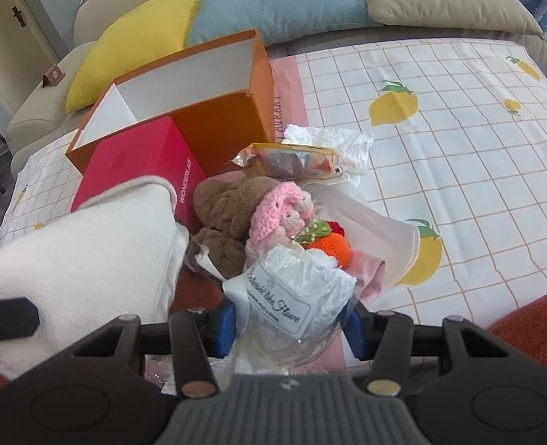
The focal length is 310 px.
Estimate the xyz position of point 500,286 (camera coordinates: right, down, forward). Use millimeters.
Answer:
(211, 60, 236)

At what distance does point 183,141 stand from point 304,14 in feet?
1.35

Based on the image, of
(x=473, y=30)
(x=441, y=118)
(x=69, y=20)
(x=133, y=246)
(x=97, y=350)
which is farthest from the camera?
(x=69, y=20)

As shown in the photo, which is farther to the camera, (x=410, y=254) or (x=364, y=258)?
(x=364, y=258)

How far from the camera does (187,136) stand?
0.36 meters

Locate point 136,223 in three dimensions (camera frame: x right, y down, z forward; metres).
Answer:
(-0.077, 0.000, 0.166)

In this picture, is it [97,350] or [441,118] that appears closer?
[97,350]

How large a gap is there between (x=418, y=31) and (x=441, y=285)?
567mm

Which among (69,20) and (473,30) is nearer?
(473,30)

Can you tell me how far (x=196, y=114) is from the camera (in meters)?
0.34

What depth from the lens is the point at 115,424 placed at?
42mm

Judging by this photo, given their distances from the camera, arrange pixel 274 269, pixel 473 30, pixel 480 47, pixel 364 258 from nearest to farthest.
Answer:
1. pixel 274 269
2. pixel 364 258
3. pixel 480 47
4. pixel 473 30

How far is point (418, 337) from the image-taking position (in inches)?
3.24

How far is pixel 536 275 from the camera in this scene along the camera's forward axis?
0.23 meters

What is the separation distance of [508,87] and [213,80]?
0.52m

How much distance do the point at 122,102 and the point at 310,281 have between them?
1.868 feet

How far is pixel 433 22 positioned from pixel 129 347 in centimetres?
72.2

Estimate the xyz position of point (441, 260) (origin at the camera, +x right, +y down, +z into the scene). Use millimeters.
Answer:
(166, 38, 280)

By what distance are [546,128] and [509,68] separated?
6.86 inches

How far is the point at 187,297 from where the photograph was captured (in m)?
0.29

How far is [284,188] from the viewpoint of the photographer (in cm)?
26.6

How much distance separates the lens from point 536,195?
0.921ft

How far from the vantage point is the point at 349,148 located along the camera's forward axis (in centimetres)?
36.3
